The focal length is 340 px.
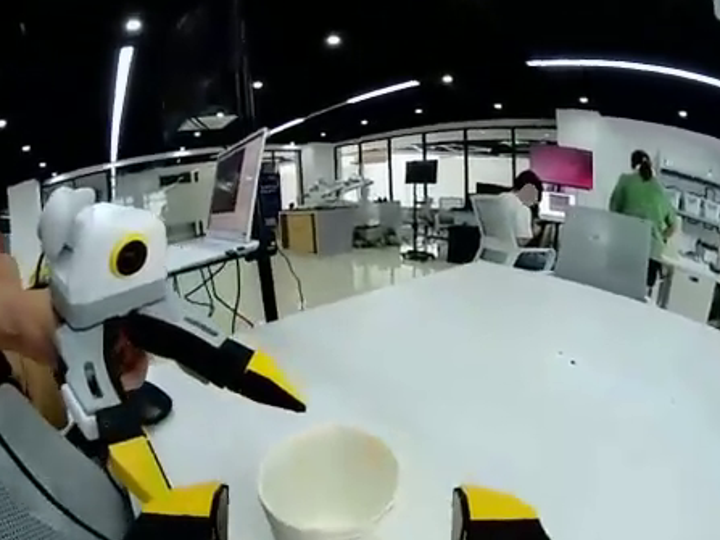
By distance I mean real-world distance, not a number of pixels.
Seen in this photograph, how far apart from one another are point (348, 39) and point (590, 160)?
8.910ft

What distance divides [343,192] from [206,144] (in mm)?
2605

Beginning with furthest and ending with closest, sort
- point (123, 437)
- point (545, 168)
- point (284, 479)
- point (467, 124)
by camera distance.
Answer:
point (467, 124) > point (545, 168) > point (284, 479) > point (123, 437)

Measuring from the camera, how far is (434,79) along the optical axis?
3.848 m

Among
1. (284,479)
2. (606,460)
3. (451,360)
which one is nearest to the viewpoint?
(284,479)

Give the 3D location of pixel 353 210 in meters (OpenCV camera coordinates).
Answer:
(-0.093, -0.930, 5.243)

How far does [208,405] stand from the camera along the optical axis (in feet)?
1.261

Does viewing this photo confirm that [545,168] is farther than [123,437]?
Yes

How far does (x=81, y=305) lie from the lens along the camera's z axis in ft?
0.459

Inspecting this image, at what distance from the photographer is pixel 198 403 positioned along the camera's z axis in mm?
388

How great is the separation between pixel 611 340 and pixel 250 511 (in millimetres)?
678

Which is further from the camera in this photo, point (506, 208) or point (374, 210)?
point (374, 210)

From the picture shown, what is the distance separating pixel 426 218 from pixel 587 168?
2.894 metres

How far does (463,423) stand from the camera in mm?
341

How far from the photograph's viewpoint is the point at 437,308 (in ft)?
2.351

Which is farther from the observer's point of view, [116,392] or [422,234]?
[422,234]

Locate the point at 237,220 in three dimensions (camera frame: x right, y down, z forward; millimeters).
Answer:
(-272, -118, 728)

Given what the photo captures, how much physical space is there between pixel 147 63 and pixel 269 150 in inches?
109.48

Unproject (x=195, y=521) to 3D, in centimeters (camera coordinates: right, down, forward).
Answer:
(-4.4, 6.7, 6.5)

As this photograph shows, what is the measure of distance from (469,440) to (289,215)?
521.4 cm

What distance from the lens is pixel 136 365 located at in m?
0.198

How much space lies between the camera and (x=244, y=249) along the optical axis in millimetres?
676

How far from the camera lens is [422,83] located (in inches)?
155.76
